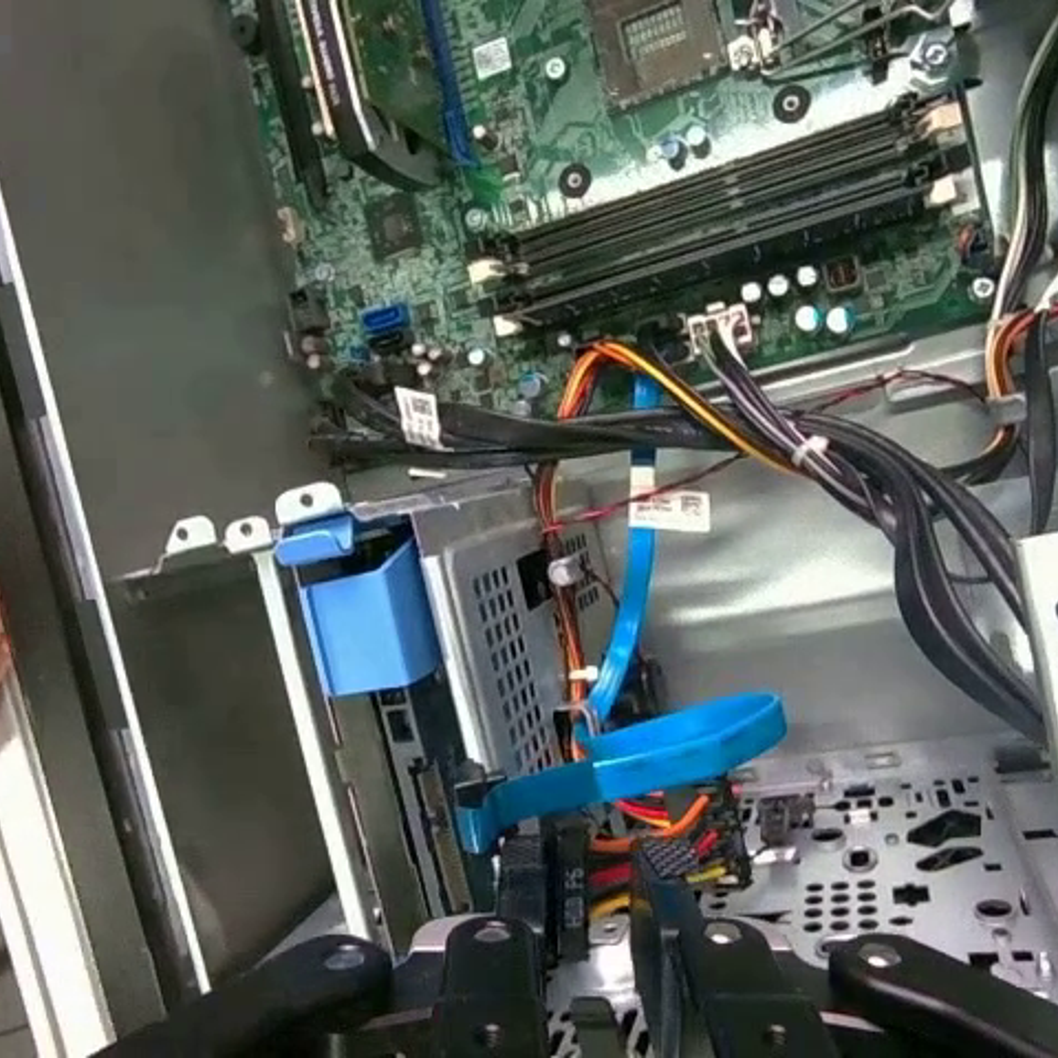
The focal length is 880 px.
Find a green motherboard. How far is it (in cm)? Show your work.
Pixel: (607, 133)
Edge pixels: (281, 207), (981, 207)
Apparent size = 981 - 281 = 700 px
True size ~ 25.3 cm
Distance = focal length * true size / apparent size = 880 * 25.3 / 700 = 31.8 cm
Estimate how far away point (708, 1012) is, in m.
0.095
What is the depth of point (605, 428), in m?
0.255
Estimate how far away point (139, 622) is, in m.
0.237
